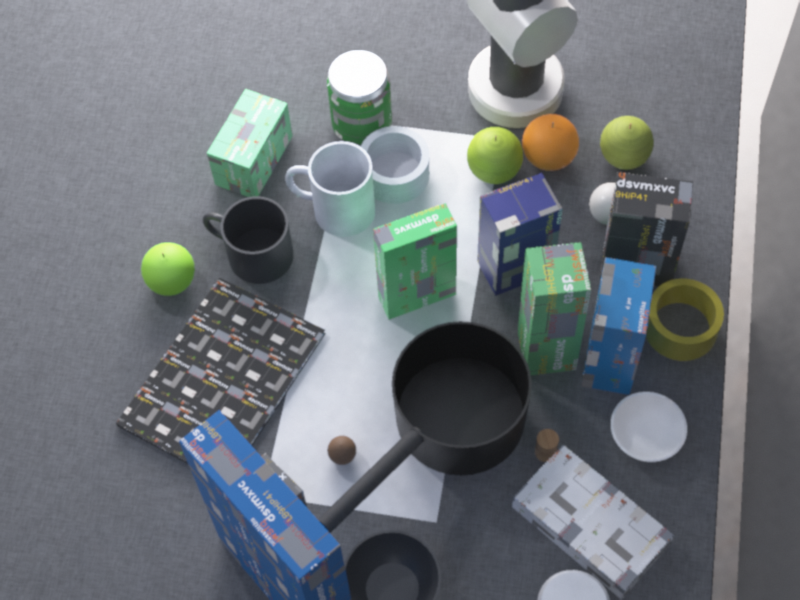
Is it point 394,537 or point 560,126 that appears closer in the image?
point 394,537

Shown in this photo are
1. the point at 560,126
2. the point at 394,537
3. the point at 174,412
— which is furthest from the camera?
the point at 560,126

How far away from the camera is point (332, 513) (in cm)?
159.1

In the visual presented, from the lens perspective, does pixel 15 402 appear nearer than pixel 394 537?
No

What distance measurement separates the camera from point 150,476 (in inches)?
68.93

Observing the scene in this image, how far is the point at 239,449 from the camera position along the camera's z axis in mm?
1428

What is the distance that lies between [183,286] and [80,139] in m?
0.32

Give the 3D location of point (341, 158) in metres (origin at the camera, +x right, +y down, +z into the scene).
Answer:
(-0.079, -0.191, 1.890)

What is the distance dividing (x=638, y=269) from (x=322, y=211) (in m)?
0.44

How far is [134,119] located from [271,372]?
0.47 meters

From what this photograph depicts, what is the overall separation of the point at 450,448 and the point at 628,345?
0.807 ft

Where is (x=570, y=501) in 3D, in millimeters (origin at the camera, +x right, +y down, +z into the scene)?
(205, 242, 1682)

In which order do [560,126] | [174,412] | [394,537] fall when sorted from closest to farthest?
[394,537] → [174,412] → [560,126]

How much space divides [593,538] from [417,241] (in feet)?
1.36

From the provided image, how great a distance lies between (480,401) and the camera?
1784 millimetres

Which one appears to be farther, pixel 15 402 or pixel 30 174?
pixel 30 174

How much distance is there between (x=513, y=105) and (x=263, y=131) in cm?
35.5

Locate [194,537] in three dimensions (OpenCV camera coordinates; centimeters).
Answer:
(-25.1, 29.1, 171.0)

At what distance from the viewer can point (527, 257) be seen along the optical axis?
1648 millimetres

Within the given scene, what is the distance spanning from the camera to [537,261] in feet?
5.38

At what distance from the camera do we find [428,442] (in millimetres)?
1669

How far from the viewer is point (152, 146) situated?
78.56 inches

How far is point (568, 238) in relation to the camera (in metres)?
1.90
